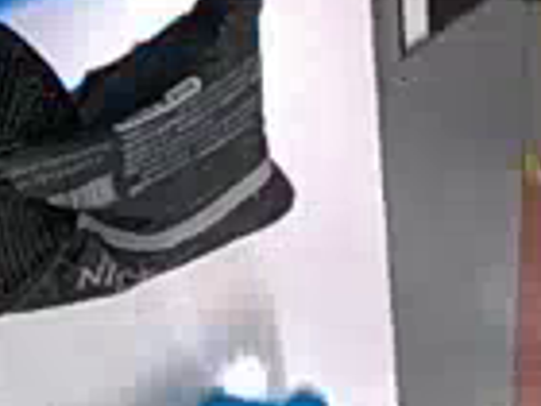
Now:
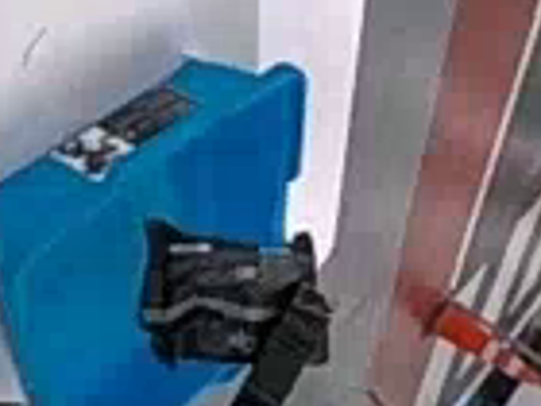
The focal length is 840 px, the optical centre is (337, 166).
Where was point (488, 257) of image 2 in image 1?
out of view
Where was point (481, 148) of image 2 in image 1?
out of view
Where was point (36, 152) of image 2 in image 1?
out of view
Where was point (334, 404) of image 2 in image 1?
out of view
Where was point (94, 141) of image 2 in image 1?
out of view
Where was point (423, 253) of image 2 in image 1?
out of view
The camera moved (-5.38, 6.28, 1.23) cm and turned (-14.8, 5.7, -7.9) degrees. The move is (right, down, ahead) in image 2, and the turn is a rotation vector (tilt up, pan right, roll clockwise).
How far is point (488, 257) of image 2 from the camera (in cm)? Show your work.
In image 1: out of view, so can't triangulate
Depth ≈ 569.5 cm
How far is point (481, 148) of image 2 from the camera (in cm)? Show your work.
In image 1: out of view, so can't triangulate
Depth ≈ 421.2 cm
